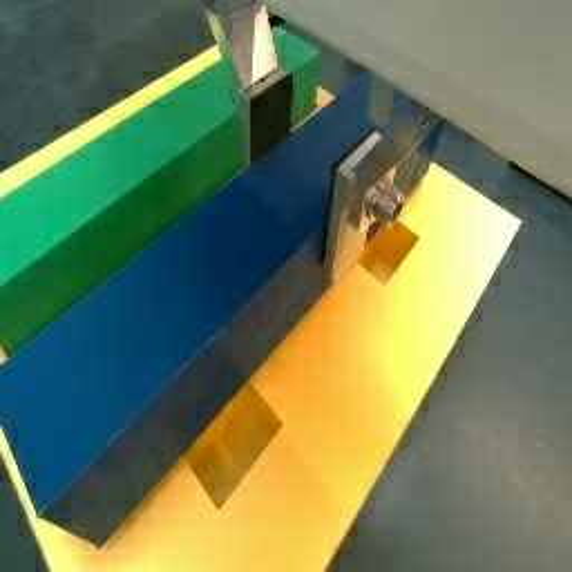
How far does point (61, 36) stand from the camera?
285 millimetres

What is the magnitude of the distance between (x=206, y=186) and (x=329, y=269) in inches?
3.58

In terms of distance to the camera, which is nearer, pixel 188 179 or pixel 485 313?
pixel 188 179

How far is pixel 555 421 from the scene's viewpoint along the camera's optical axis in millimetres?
192

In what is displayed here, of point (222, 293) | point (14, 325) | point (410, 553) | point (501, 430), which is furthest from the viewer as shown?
point (501, 430)

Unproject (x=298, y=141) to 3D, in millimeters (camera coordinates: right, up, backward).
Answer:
(8, 46, -145)

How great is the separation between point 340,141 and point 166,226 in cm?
9.3

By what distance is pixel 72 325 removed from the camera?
101 millimetres

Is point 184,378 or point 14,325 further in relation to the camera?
point 14,325

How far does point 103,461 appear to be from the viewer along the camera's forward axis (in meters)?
0.088

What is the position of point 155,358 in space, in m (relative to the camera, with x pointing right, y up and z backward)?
(-0.034, -0.015, -0.097)

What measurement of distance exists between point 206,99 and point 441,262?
5.42 inches

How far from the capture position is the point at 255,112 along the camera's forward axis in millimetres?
129

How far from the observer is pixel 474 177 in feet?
0.933

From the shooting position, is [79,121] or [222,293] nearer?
[222,293]

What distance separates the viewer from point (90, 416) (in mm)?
89

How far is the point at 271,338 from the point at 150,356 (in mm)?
47

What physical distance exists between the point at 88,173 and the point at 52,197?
1.7cm

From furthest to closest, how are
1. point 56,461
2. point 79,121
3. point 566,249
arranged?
point 79,121 → point 566,249 → point 56,461

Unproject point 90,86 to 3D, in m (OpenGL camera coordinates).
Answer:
(-0.161, 0.130, -0.296)

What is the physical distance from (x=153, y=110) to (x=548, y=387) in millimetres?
250

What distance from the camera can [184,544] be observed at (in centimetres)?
11.7

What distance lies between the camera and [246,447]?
0.149m
